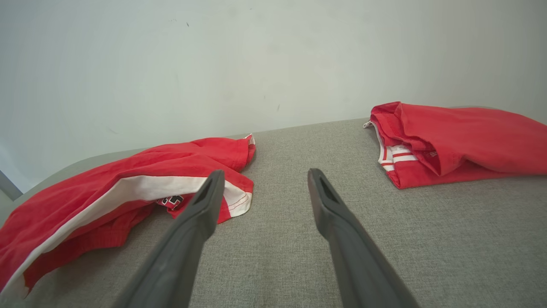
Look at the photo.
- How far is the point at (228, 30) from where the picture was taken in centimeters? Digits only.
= 49.4
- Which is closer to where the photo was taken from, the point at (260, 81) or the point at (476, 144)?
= point at (476, 144)
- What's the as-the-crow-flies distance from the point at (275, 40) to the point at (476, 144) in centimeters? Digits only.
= 43.1
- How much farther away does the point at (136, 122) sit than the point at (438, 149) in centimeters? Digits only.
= 44.2
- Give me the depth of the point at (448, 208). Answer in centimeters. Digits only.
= 19.1
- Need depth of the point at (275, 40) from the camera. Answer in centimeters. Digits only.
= 49.2
